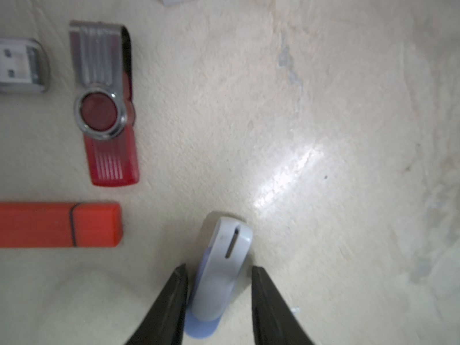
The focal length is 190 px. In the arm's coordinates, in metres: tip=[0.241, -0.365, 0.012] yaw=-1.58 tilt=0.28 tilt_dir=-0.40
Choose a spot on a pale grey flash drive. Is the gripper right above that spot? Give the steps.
Pale grey flash drive: pixel (220, 277)
Spot straight below the gripper: (222, 277)
Gap right in the image ≈ -0.002 m
Gap up in the image ≈ 0.008 m
Image right, in the arm's axes = (cos(yaw), sin(yaw)) = (cos(-1.58), sin(-1.58)) = (-0.009, -1.000)
Image up, in the arm's axes = (-sin(yaw), cos(yaw)) = (1.000, -0.009)
Move = gap right × image right + gap up × image up = -0.002 × (-0.009, -1.000) + 0.008 × (1.000, -0.009) = (0.008, 0.002) m
Target = tip + move = (0.241, -0.365) + (0.008, 0.002) = (0.249, -0.363) m
Length of the move = √(0.008² + 0.002²) = 0.008 m
Lined up (within 0.02 m)? 0.008 < 0.02, so yes
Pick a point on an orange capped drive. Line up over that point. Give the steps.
Orange capped drive: pixel (47, 226)
Spot straight below the gripper: (222, 277)
Gap right in the image ≈ -0.069 m
Gap up in the image ≈ 0.032 m
Image right, in the arm's axes = (cos(yaw), sin(yaw)) = (cos(-1.58), sin(-1.58)) = (-0.009, -1.000)
Image up, in the arm's axes = (-sin(yaw), cos(yaw)) = (1.000, -0.009)
Move = gap right × image right + gap up × image up = -0.069 × (-0.009, -1.000) + 0.032 × (1.000, -0.009) = (0.033, 0.069) m
Target = tip + move = (0.241, -0.365) + (0.033, 0.069) = (0.274, -0.296) m
Length of the move = √(0.033² + 0.069²) = 0.076 m
Lined up before the move (within 0.02 m)? 0.076 ≥ 0.02, so no
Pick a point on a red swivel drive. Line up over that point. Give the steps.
Red swivel drive: pixel (106, 119)
Spot straight below the gripper: (222, 277)
Gap right in the image ≈ -0.043 m
Gap up in the image ≈ 0.071 m
Image right, in the arm's axes = (cos(yaw), sin(yaw)) = (cos(-1.58), sin(-1.58)) = (-0.009, -1.000)
Image up, in the arm's axes = (-sin(yaw), cos(yaw)) = (1.000, -0.009)
Move = gap right × image right + gap up × image up = -0.043 × (-0.009, -1.000) + 0.071 × (1.000, -0.009) = (0.071, 0.042) m
Target = tip + move = (0.241, -0.365) + (0.071, 0.042) = (0.312, -0.323) m
Length of the move = √(0.071² + 0.042²) = 0.082 m
Lined up before the move (within 0.02 m)? 0.082 ≥ 0.02, so no
